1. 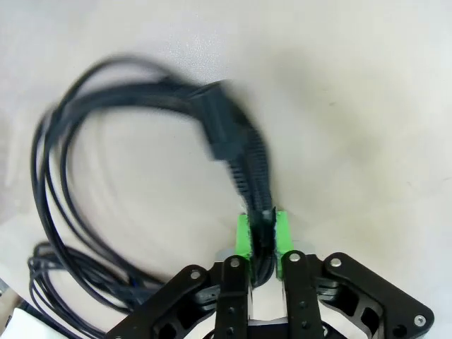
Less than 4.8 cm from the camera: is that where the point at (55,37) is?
No.

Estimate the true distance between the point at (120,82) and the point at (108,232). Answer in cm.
10.9 cm.

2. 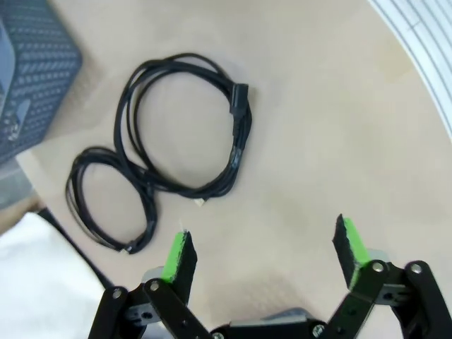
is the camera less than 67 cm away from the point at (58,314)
Yes.

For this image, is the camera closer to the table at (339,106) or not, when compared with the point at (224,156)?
Yes.

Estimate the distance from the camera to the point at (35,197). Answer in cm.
45.8 cm.

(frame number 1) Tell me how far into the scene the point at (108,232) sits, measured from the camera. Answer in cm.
17.4 cm.

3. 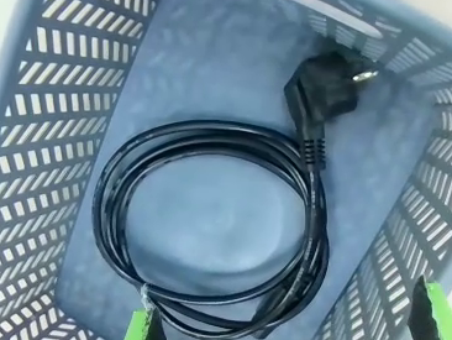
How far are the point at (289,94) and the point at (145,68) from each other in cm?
10.6 cm.

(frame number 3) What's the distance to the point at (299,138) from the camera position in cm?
25.8 cm.

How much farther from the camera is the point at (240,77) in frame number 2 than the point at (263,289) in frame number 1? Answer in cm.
8.5 cm.

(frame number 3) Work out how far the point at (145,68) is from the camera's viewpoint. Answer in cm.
30.2 cm.

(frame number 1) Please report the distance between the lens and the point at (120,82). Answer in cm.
12.8 cm.

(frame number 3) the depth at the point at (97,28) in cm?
24.6 cm.

